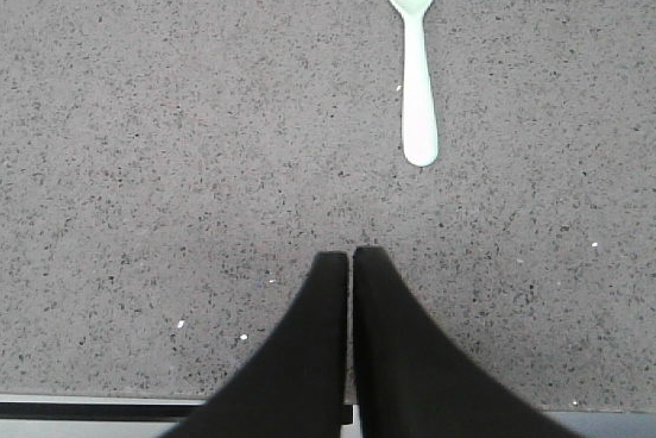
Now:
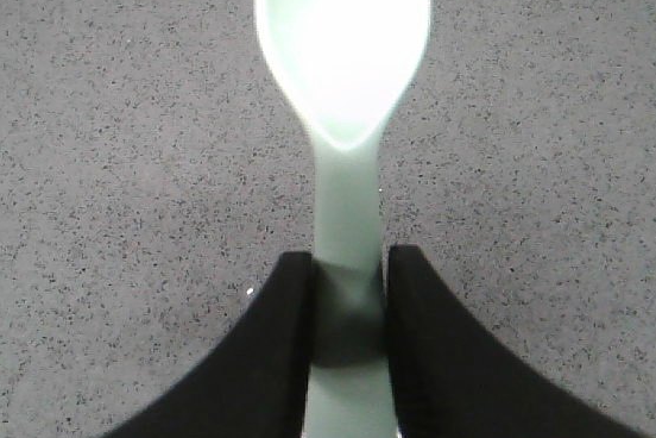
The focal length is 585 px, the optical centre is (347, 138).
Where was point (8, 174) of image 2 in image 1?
[68, 39]
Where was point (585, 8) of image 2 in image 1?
out of view
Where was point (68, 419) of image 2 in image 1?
[112, 277]
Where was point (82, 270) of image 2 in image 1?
[136, 136]
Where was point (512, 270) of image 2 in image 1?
[585, 174]
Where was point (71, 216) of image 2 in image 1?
[129, 83]
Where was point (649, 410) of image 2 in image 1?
out of view
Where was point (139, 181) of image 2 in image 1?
[199, 56]
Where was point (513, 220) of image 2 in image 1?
[588, 126]
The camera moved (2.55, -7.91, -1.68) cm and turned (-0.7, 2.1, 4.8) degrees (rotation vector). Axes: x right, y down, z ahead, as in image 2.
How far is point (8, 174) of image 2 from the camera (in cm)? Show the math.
In image 1: (68, 39)
Lens distortion: small
With the camera's turn undone = (68, 39) rotated by (0.7, -2.1, -4.8) degrees = (33, 55)
Disparity in y = 55 − 174 = -119 px
Pixels from centre = 55 − 138 = -83 px
Depth = (focal length × move down − pixels from centre × move ahead) ÷ disparity = (585 × (-7.91) − (-83) × (-1.68)) ÷ (-119) = (-4627.35 − 139.44) ÷ (-119) = -4766.79 ÷ (-119) = 40.1 cm
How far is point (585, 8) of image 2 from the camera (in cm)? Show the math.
In image 1: out of view, so can't triangulate
Depth ≈ 45.4 cm
